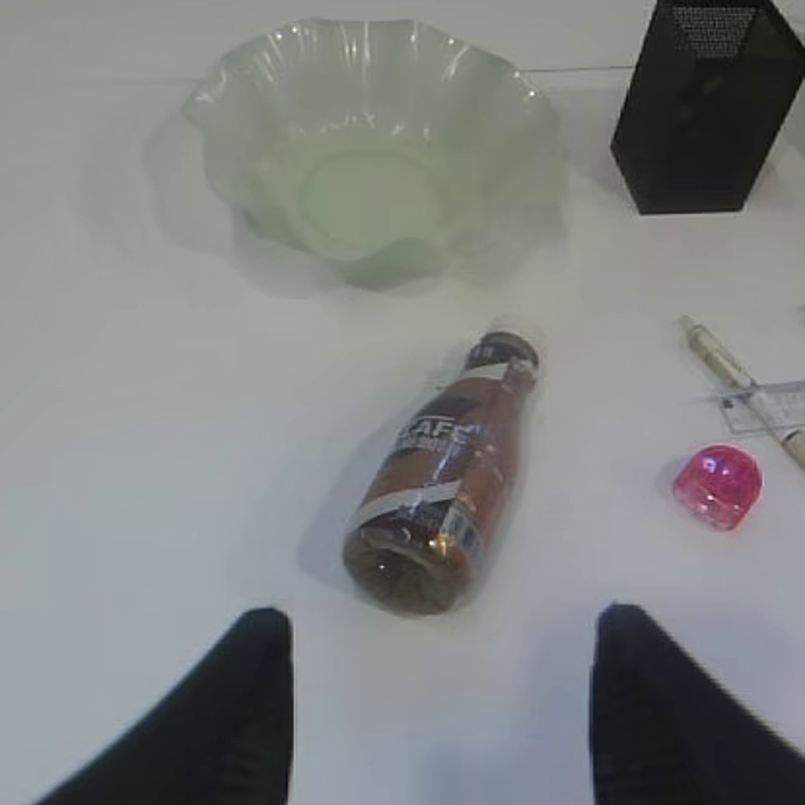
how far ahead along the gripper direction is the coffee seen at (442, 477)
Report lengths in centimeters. 26.5
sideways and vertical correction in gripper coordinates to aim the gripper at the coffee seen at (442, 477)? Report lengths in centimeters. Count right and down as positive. 0.2, 9.2
